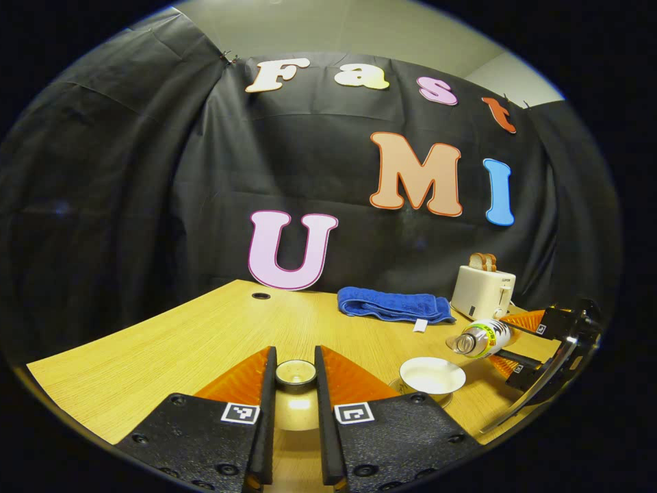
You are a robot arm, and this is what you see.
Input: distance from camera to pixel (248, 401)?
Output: 7.1 centimeters
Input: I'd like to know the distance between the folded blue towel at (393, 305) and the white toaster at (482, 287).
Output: 27.1 centimeters
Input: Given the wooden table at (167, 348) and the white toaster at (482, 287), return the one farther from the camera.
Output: The white toaster
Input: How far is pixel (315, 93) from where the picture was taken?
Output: 70.2 centimeters
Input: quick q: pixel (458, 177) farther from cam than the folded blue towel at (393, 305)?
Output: Yep
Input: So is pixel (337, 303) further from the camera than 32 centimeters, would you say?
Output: Yep
